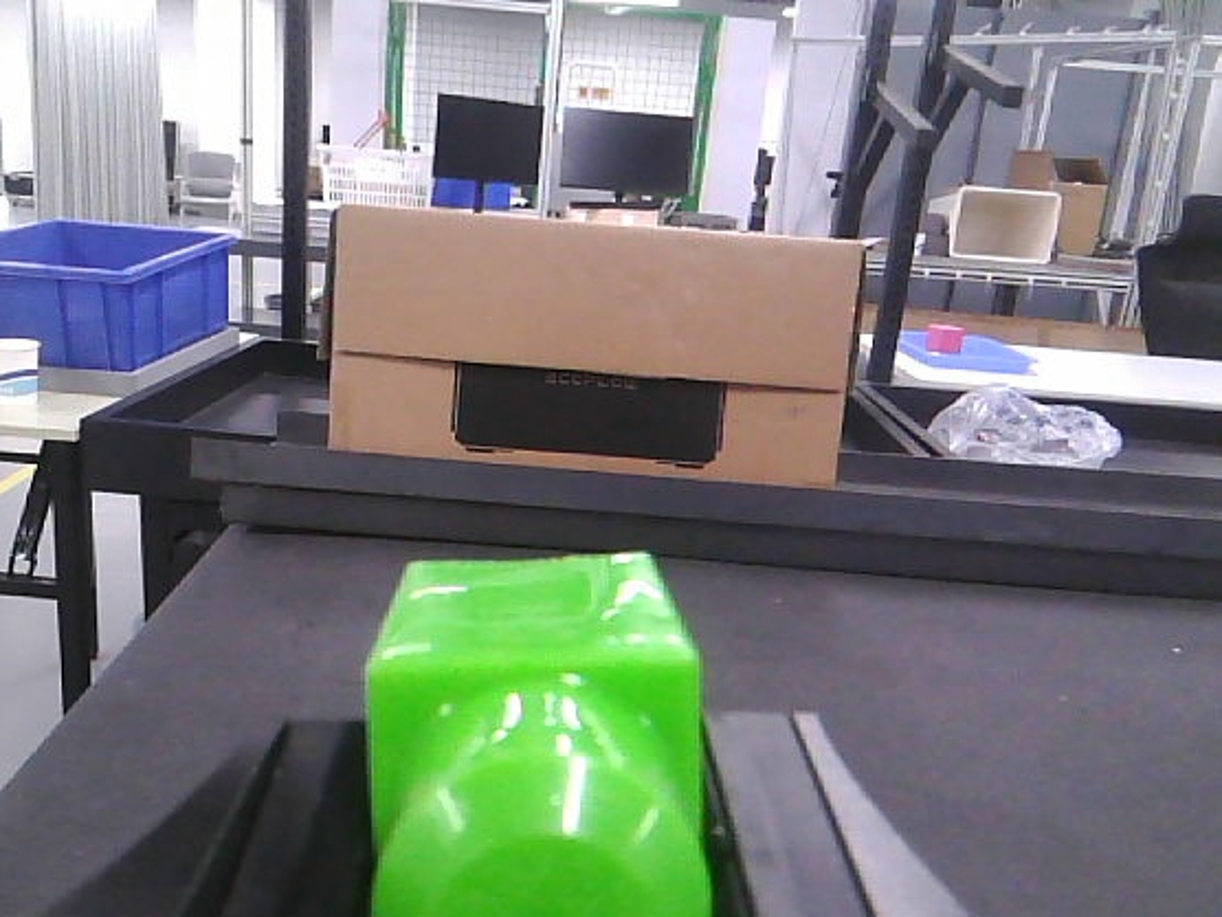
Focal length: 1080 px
Question: Would a small pan to the left move the paper cup closer to the edge of the picture?
Answer: no

Question: To centre the paper cup, which direction would be counterproductive to pan, right or left?
Answer: right

